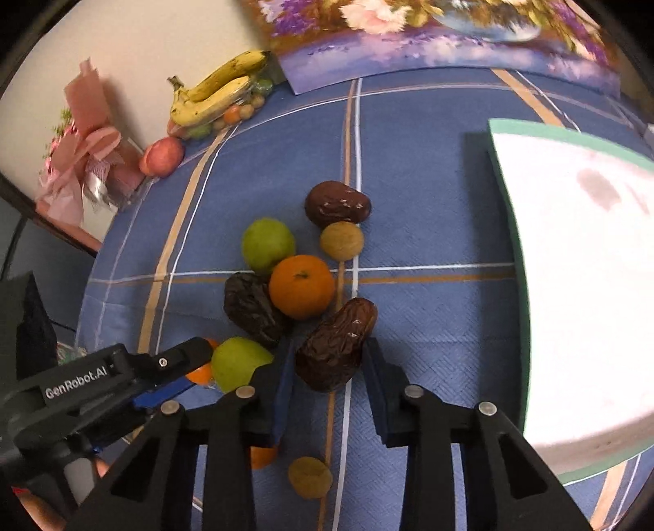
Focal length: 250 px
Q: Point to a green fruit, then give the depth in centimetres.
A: (239, 362), 13cm
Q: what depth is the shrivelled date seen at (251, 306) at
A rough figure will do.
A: The shrivelled date seen at (251, 306) sits about 15cm away.
